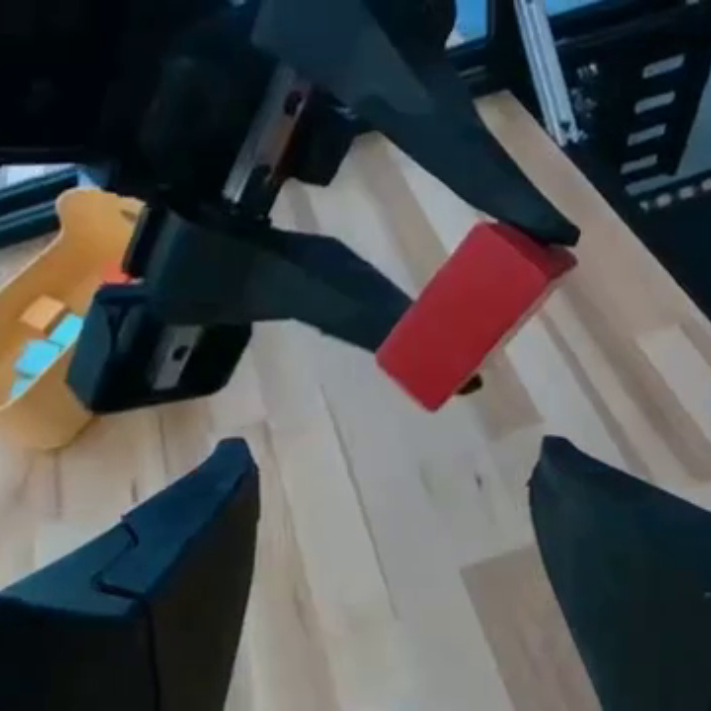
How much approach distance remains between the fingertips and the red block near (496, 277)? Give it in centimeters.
About 0.8 centimeters, forward only.

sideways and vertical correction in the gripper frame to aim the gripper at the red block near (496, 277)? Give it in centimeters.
In gripper coordinates, pointing the fingers straight at the red block near (496, 277) calls for a shift of 1.7 centimeters right and 3.2 centimeters up.

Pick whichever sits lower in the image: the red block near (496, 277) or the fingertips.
In the image, the fingertips appear lower than the red block near (496, 277).

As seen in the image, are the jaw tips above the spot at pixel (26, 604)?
Yes.

